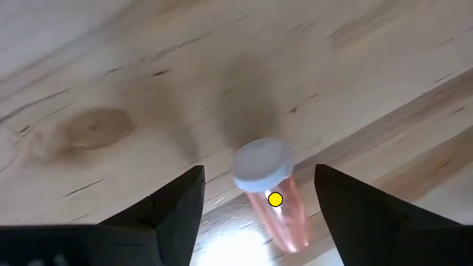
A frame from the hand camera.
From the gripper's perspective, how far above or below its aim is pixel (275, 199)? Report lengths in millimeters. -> Down 15 mm
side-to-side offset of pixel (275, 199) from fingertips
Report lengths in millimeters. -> Right 6 mm
